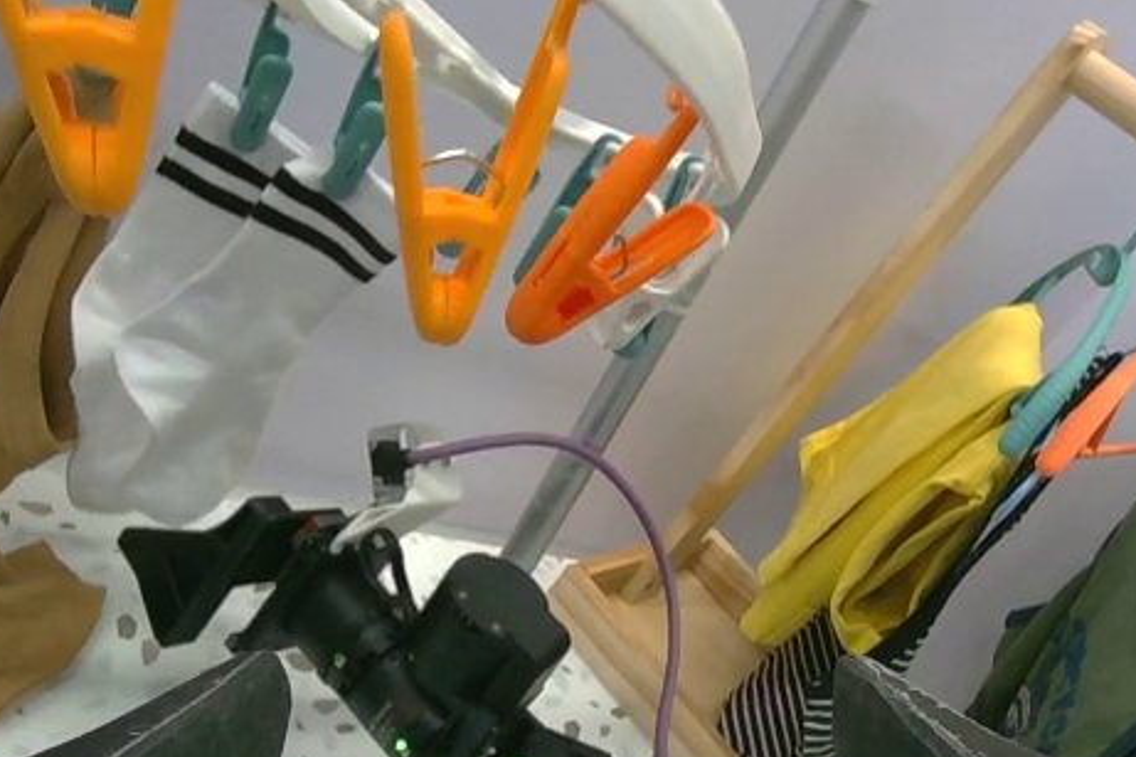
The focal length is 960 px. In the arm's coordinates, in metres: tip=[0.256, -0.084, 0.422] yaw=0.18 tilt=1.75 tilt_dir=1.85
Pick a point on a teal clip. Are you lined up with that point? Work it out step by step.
Teal clip: pixel (267, 72)
Spot straight below the gripper: below the image
Error right in the image ≈ -0.127 m
Error up in the image ≈ 0.343 m
Image right, in the arm's axes = (cos(yaw), sin(yaw)) = (cos(0.18), sin(0.18)) = (0.984, 0.179)
Image up, in the arm's axes = (-sin(yaw), cos(yaw)) = (-0.179, 0.984)
Move = error right × image right + error up × image up = -0.127 × (0.984, 0.179) + 0.343 × (-0.179, 0.984) = (-0.186, 0.315) m
Goal = tip + move = (0.256, -0.084) + (-0.186, 0.315) = (0.070, 0.231) m
Distance to move = √((-0.186)² + 0.315²) = 0.366 m
Lined up (within 0.02 m)? 0.366 ≥ 0.02, so no
